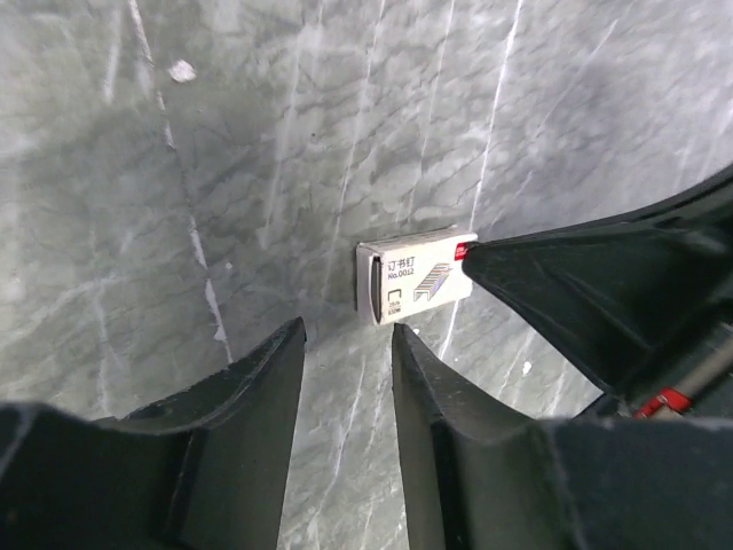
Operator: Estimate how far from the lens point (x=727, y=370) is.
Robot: Approximately 0.136 metres
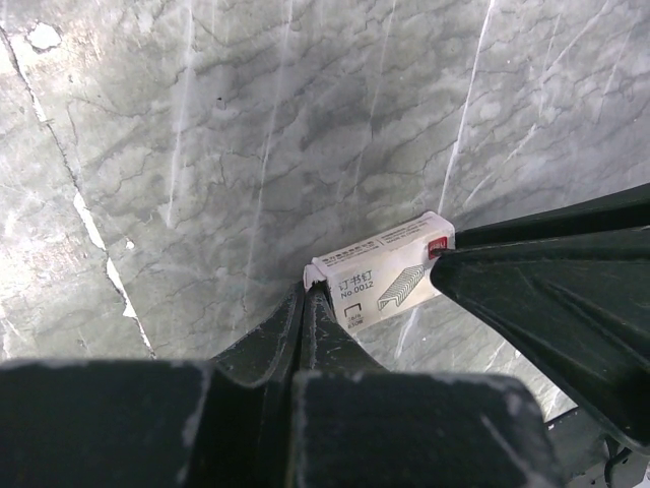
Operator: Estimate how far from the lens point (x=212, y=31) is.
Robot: Approximately 0.117 metres
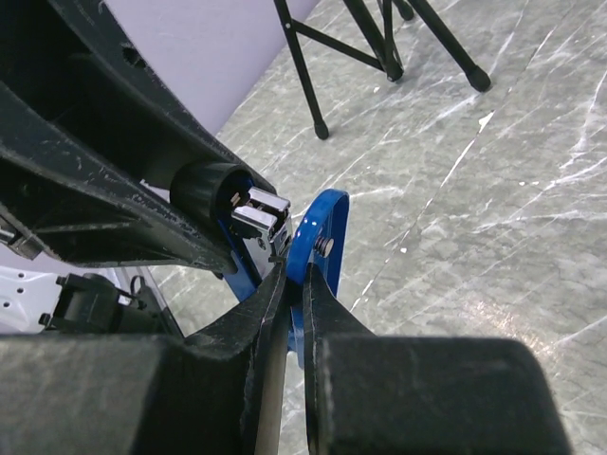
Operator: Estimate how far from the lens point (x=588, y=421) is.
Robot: Approximately 0.234 metres
